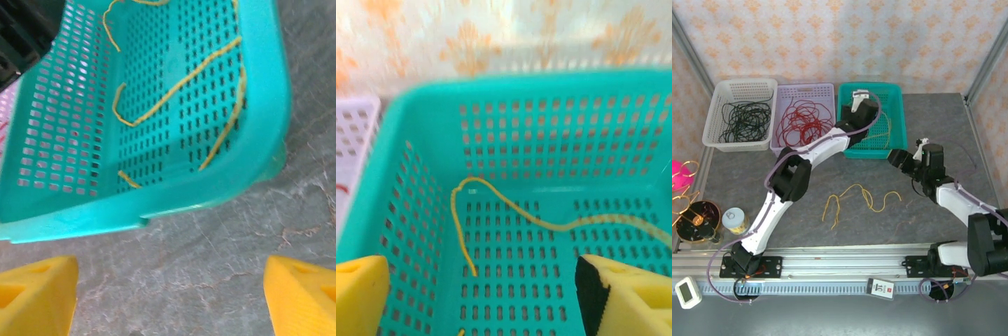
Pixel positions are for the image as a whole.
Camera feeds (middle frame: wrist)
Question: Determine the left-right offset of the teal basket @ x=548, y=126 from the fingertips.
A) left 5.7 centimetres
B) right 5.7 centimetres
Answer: B

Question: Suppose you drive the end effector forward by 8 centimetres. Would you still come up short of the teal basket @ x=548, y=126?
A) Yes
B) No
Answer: A

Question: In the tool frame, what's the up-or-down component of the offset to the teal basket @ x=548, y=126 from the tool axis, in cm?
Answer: up 0.5 centimetres

